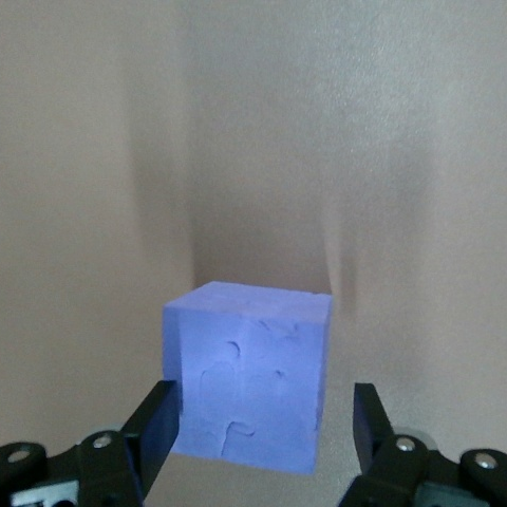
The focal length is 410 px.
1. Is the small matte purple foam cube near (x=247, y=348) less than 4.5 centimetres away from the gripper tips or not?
yes
